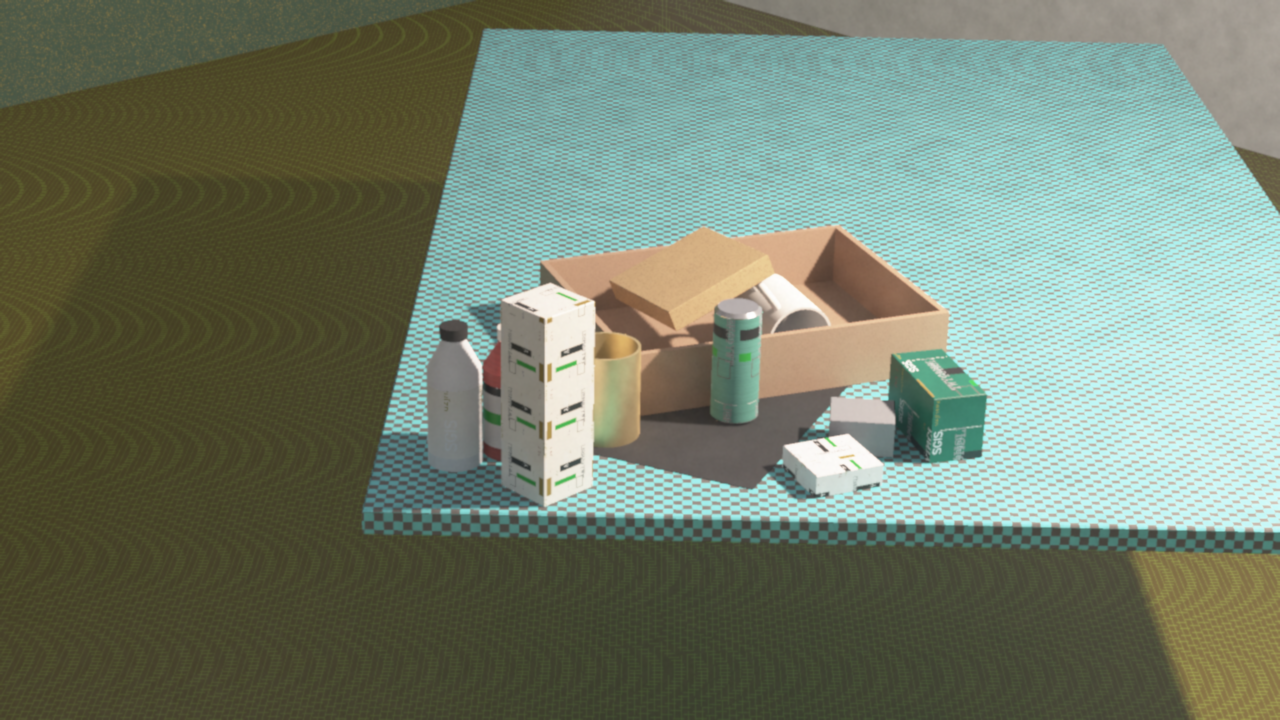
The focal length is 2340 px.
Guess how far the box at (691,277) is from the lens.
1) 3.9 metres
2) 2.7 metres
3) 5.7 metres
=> 2) 2.7 metres
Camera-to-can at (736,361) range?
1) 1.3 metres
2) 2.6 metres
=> 2) 2.6 metres
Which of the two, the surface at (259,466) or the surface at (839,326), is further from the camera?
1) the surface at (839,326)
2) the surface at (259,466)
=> 2) the surface at (259,466)
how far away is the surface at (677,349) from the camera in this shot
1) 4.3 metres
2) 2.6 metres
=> 2) 2.6 metres
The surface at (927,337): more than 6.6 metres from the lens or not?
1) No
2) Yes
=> 1) No
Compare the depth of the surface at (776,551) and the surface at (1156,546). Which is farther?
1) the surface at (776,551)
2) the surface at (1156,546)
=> 1) the surface at (776,551)
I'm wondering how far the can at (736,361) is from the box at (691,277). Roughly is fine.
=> 0.2 metres
